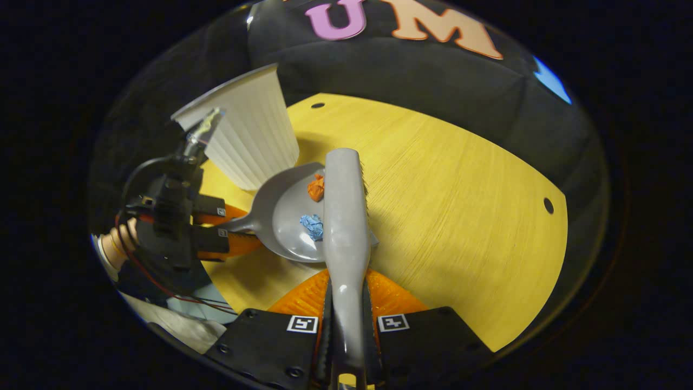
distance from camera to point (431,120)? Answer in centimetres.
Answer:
About 34.4 cm.
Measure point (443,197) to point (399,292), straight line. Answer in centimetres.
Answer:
It's about 19.3 cm.
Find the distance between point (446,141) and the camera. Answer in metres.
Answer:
Roughly 0.300 m.
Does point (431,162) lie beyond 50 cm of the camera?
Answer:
No.
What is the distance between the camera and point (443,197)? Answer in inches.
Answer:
Its depth is about 9.2 in.
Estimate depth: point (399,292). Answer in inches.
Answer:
About 4.0 in from the camera.
